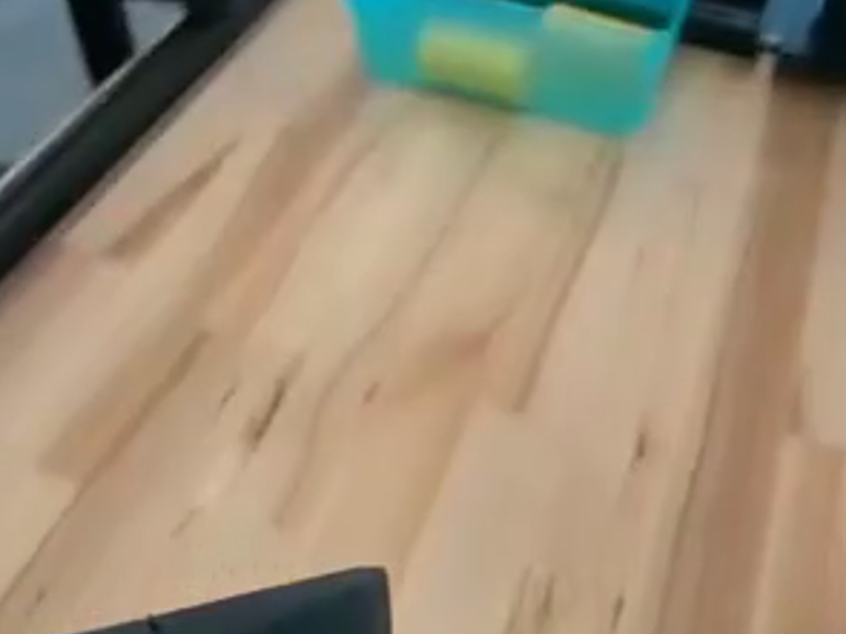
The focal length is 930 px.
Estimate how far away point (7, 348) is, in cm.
39.8
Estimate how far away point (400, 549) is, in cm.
35.7
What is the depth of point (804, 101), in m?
0.561
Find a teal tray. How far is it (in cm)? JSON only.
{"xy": [517, 21], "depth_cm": 49.5}
